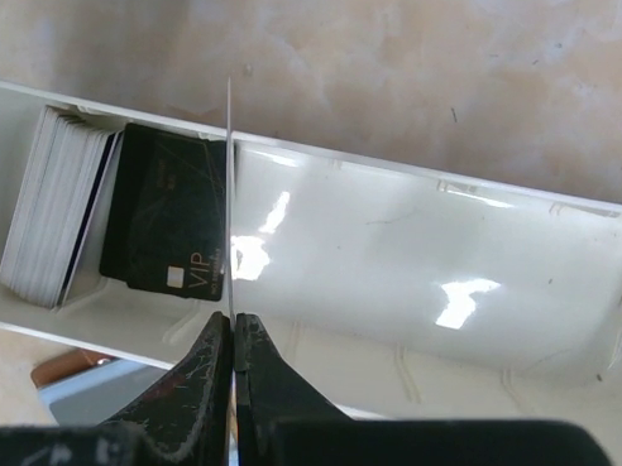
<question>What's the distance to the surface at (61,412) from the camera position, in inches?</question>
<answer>12.1</answer>
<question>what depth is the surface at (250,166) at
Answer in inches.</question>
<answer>11.1</answer>
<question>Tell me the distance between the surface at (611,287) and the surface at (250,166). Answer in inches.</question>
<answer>7.4</answer>
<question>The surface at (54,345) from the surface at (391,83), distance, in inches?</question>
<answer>9.3</answer>
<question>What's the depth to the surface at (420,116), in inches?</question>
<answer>11.0</answer>
